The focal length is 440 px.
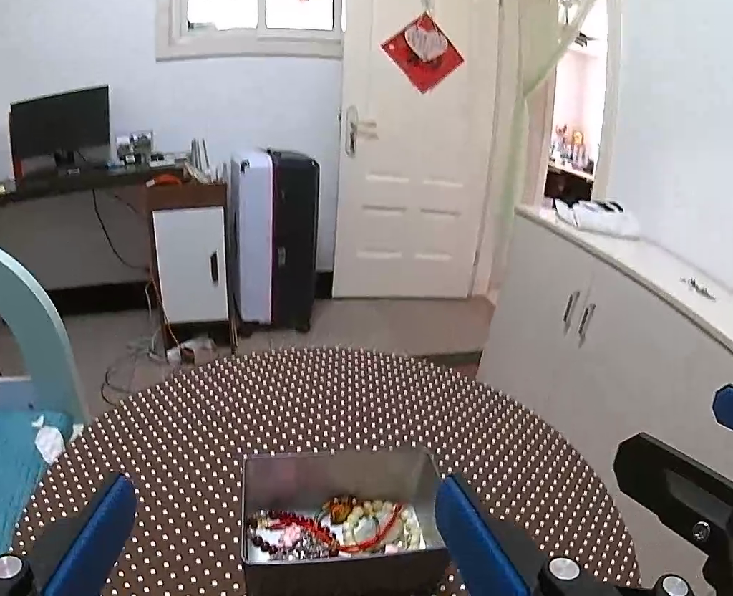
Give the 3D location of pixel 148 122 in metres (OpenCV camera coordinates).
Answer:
(-0.995, -0.888, 1.817)

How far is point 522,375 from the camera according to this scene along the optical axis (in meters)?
1.372

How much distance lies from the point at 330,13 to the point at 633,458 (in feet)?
8.125

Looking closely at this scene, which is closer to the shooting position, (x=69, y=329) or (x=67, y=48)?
(x=67, y=48)

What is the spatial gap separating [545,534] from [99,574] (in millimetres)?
378

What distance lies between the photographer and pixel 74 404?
29.01 inches

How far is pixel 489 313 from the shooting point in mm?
2514

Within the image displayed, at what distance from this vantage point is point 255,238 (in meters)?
1.772

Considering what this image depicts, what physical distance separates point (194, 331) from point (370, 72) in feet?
4.883

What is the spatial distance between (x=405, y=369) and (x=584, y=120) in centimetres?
513.8

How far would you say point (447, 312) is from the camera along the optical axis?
2.433 m

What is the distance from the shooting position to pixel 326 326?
2141 millimetres

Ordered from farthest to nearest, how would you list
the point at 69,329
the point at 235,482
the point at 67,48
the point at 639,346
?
the point at 69,329 > the point at 67,48 > the point at 639,346 > the point at 235,482

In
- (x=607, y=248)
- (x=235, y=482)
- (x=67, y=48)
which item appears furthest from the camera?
(x=67, y=48)

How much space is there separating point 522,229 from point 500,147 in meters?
1.184

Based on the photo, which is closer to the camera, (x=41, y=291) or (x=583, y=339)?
(x=41, y=291)

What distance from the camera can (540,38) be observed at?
1.962 m

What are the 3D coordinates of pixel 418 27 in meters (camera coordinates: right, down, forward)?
(0.322, -1.372, 1.924)

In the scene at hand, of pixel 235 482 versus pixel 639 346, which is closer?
pixel 235 482

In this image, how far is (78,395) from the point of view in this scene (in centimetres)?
73.4

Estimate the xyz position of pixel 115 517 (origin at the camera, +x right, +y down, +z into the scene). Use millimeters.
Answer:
(-62, 55, 87)

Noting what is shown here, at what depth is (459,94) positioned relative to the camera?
6.980 feet

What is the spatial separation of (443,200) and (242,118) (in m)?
1.125
